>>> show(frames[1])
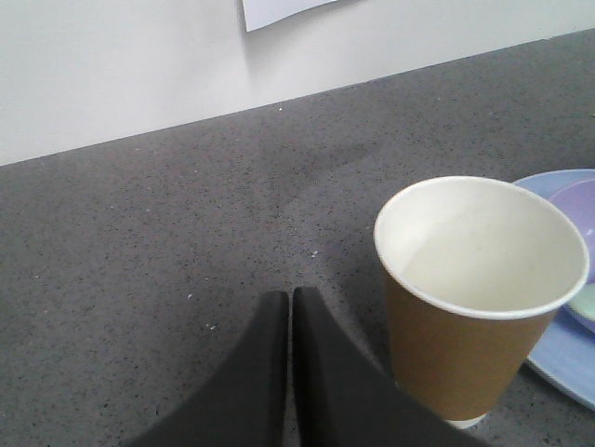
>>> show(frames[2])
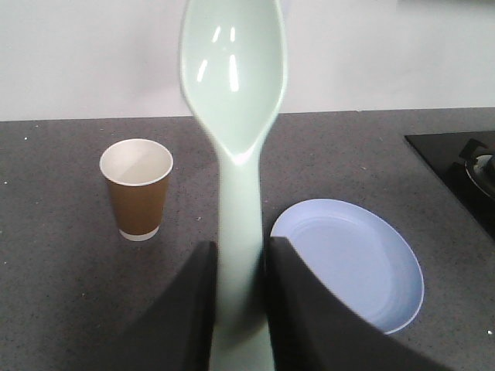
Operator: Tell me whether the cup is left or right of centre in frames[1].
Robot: right
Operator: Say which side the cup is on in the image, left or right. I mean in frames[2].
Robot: left
